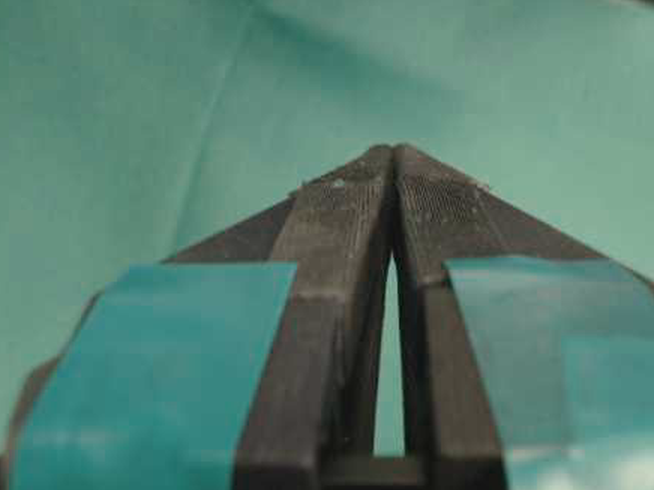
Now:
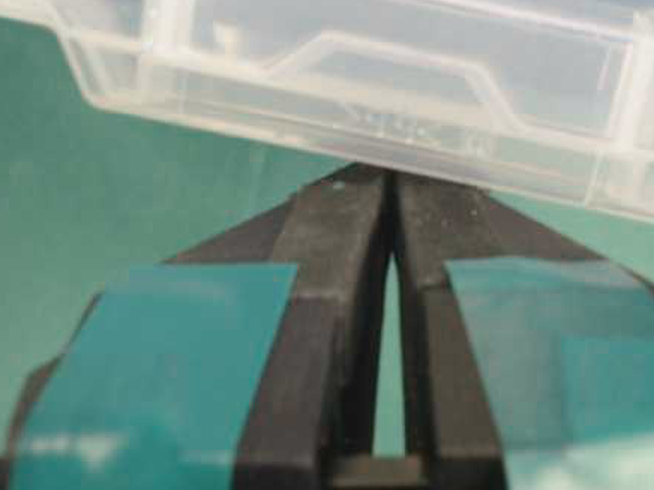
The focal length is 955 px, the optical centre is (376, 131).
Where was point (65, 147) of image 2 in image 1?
[36, 34]
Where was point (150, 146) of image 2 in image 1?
[120, 45]
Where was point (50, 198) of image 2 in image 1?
[10, 83]
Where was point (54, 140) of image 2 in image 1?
[27, 25]
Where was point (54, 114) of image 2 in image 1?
[33, 0]
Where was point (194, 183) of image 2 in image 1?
[156, 88]
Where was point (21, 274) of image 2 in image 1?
out of view
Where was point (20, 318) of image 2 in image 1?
out of view
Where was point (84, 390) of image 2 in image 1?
on the gripper
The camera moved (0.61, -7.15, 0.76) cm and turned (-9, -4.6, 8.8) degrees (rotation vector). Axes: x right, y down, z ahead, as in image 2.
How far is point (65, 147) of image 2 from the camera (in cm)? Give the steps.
Match in image 1: (36, 34)
Lens distortion: small
Without the rotation = (36, 34) rotated by (9, 4.6, -8.8) degrees = (91, -68)
Shift in y = -68 - 147 = -215 px
Pixels from centre = -68 - 131 = -199 px
Depth = (focal length · move down - pixels from centre · move ahead) / shift = (955 · (-7.15) - (-199) · 0.76) / (-215) = (-6828.25 - (-151.24)) / (-215) = -6677.01 / (-215) = 31.1 cm
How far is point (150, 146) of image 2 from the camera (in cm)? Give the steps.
Match in image 1: (120, 45)
Lens distortion: small
Without the rotation = (120, 45) rotated by (9, 4.6, -8.8) degrees = (174, -71)
Shift in y = -71 - 146 = -217 px
Pixels from centre = -71 - 131 = -202 px
Depth = (focal length · move down - pixels from centre · move ahead) / shift = (955 · (-7.15) - (-202) · 0.76) / (-217) = (-6828.25 - (-153.52)) / (-217) = -6674.73 / (-217) = 30.8 cm
